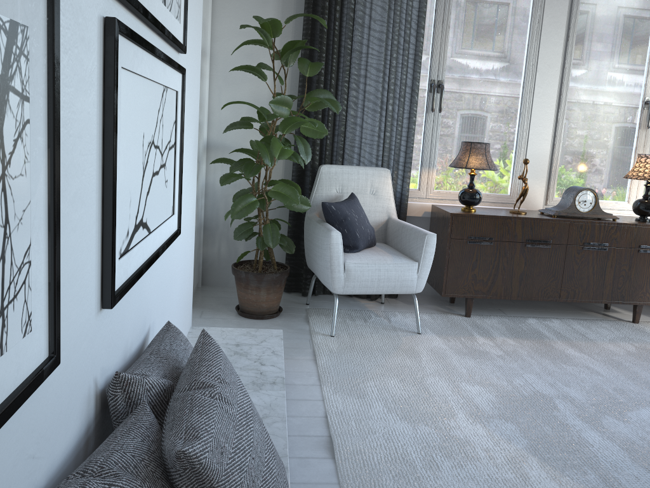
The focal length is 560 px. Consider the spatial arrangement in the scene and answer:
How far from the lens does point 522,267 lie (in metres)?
3.21

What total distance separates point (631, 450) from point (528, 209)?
1993 mm

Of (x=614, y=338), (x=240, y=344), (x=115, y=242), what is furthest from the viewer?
(x=614, y=338)

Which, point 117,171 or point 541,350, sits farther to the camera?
point 541,350

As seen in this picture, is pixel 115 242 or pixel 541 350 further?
pixel 541 350

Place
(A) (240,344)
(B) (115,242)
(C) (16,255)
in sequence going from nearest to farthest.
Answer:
(C) (16,255), (B) (115,242), (A) (240,344)

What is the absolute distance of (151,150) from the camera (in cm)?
133

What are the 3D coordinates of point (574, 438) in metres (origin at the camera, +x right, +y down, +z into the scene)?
(0.86, 0.75, 1.95)

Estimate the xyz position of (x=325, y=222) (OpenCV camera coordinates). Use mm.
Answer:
(2, 7, 2951)

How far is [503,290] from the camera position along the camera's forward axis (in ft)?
10.5

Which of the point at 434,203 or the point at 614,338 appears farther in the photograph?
the point at 434,203

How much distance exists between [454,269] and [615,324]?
105 centimetres

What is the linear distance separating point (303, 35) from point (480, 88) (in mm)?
1163

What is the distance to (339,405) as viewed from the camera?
208 centimetres

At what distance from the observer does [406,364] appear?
2504 millimetres

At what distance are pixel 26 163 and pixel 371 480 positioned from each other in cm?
136

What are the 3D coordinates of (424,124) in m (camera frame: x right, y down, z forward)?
(0.62, -0.61, 3.53)

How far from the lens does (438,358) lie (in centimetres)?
259

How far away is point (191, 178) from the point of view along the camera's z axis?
2145 mm

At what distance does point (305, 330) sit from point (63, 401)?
2042 mm

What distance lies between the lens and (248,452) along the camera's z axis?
102 centimetres

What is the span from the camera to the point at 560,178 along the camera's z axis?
368 cm

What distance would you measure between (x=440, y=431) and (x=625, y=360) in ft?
4.38
